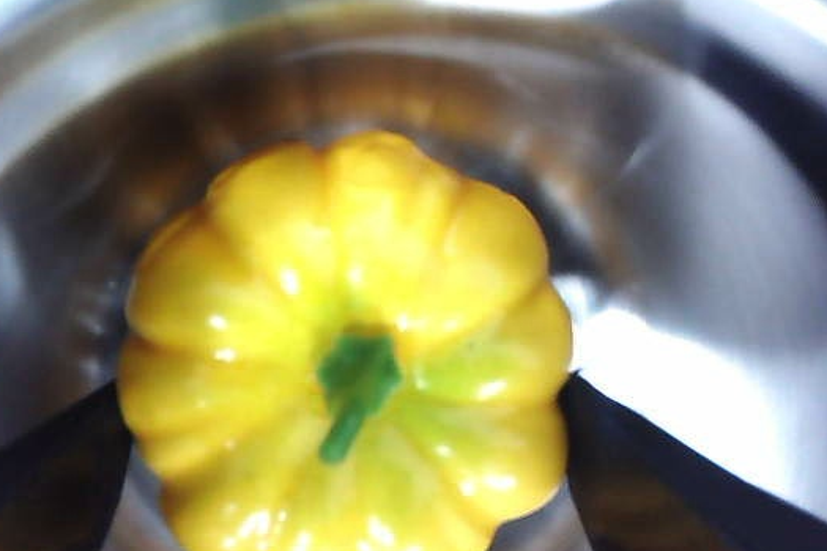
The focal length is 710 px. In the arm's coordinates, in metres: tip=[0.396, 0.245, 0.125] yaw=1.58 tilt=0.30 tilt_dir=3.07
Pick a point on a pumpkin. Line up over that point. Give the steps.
Pumpkin: at (347, 366)
Going straight down, the gripper lands at: (348, 399)
Error right in the image ~ -0.002 m
Error up in the image ~ 0.012 m
Image right, in the arm's axes = (cos(yaw), sin(yaw)) = (cos(1.58), sin(1.58)) = (-0.009, 1.000)
Image up, in the arm's axes = (-sin(yaw), cos(yaw)) = (-1.000, -0.009)
Move = error right * image right + error up * image up = -0.002 * (-0.009, 1.000) + 0.012 * (-1.000, -0.009) = (-0.012, -0.002) m
Goal = tip + move = (0.396, 0.245) + (-0.012, -0.002) = (0.384, 0.243) m
Length of the move = sqrt((-0.012)**2 + (-0.002)**2) = 0.012 m
Already lined up (within 0.02 m)? 0.012 < 0.02, so yes
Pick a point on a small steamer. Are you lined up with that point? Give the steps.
Small steamer: at (648, 60)
Going straight down, the gripper lands at: (348, 399)
Error right in the image ~ 0.049 m
Error up in the image ~ 0.060 m
Image right, in the arm's axes = (cos(yaw), sin(yaw)) = (cos(1.58), sin(1.58)) = (-0.009, 1.000)
Image up, in the arm's axes = (-sin(yaw), cos(yaw)) = (-1.000, -0.009)
Move = error right * image right + error up * image up = 0.049 * (-0.009, 1.000) + 0.060 * (-1.000, -0.009) = (-0.060, 0.048) m
Goal = tip + move = (0.396, 0.245) + (-0.060, 0.048) = (0.336, 0.293) m
Length of the move = sqrt((-0.060)**2 + 0.048**2) = 0.077 m
Lined up (within 0.02 m)? 0.077 >= 0.02, so no
